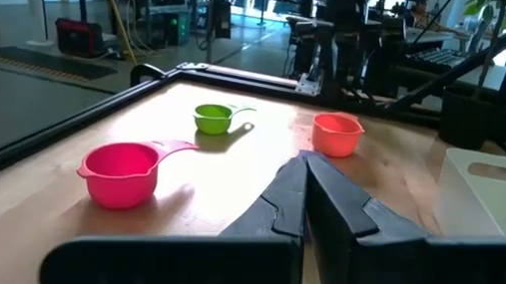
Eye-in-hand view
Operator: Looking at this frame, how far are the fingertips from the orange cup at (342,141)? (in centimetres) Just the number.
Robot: 42.6
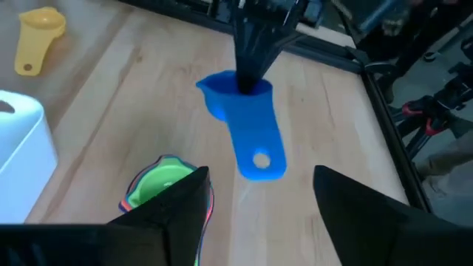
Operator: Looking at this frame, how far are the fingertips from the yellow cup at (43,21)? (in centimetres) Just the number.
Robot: 44.1
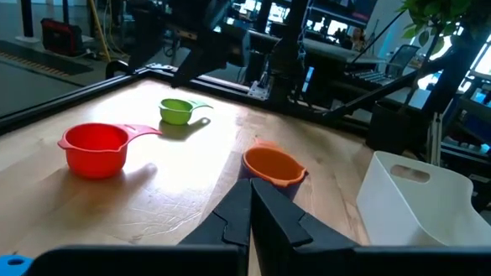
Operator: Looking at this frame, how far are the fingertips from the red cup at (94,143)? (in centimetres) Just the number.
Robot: 31.1
